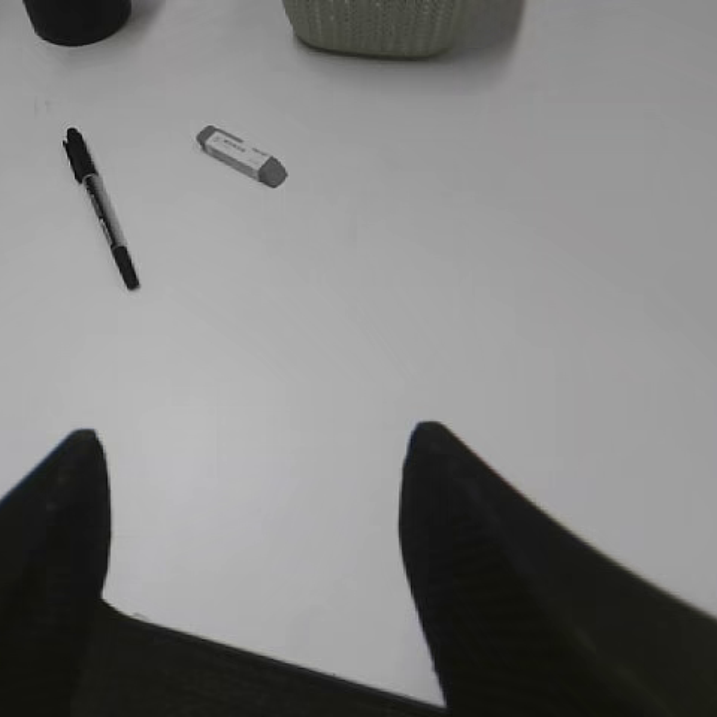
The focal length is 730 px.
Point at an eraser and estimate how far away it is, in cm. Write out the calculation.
Position in the image: (241, 157)
Edges: (198, 133), (284, 179)
Size in pixels = √((284 - 198)² + (179 - 133)²) = 98 px
Real size ≈ 6.6 cm
Distance from the camera = focal length × real size / size in pixels = 730 × 6.6 / 98 = 49.2 cm
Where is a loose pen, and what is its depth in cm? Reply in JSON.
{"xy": [103, 205], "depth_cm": 44.9}
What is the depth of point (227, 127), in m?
0.491
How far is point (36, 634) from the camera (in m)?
0.087
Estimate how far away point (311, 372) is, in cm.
38.7
